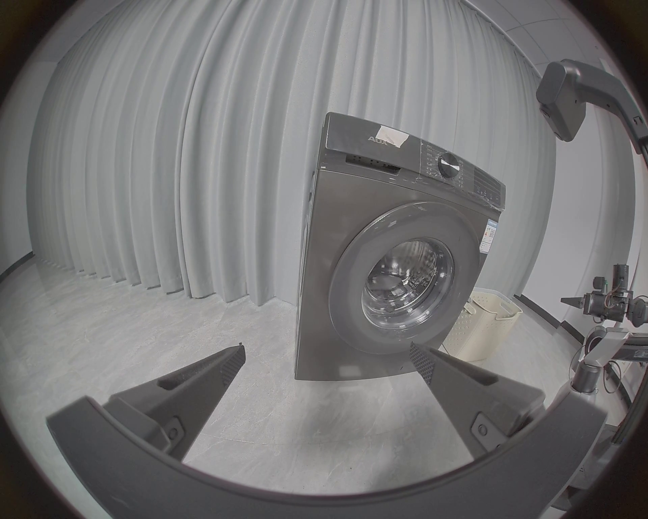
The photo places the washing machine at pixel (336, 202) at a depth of 0.354 m.
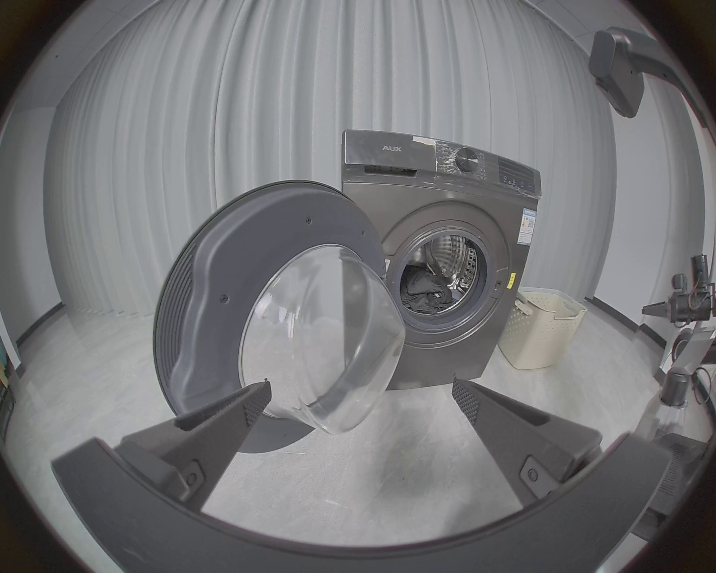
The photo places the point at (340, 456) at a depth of 0.471 m.
